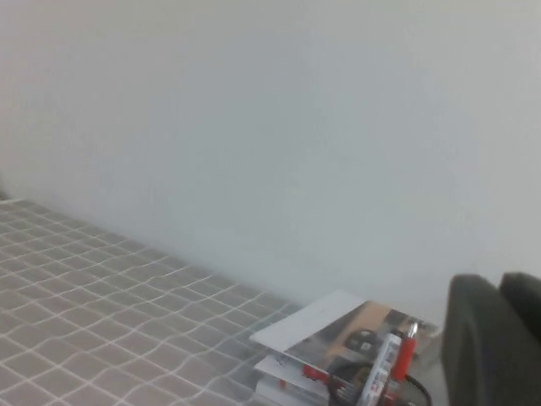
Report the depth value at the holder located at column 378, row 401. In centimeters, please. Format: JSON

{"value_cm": 51.9}

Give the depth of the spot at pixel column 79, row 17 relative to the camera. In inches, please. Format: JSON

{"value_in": 41.1}

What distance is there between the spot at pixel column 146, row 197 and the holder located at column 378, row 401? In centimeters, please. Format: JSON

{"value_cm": 65.0}

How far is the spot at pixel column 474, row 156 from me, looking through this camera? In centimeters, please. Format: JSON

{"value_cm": 74.1}

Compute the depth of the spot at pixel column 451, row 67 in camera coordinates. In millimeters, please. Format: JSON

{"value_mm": 731}

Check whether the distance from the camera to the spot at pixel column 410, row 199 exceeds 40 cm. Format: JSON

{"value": true}

